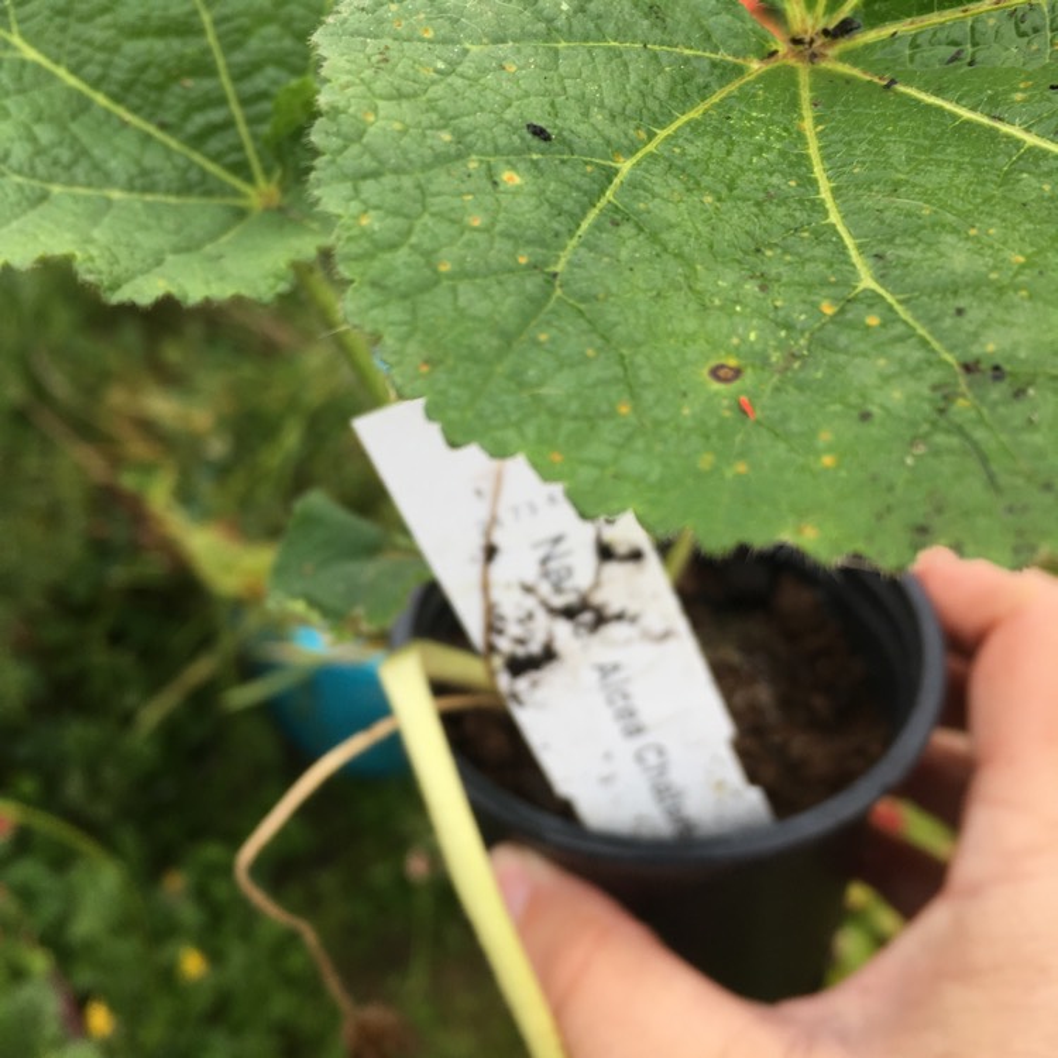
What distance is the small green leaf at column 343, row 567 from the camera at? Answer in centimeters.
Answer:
Around 30.5 cm
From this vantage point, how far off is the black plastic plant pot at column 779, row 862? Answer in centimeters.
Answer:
Around 29.2 cm
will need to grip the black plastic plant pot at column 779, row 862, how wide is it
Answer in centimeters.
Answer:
Around 9.5 cm
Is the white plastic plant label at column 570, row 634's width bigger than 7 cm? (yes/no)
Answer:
No
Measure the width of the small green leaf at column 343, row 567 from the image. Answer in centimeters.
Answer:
Around 2.4 cm
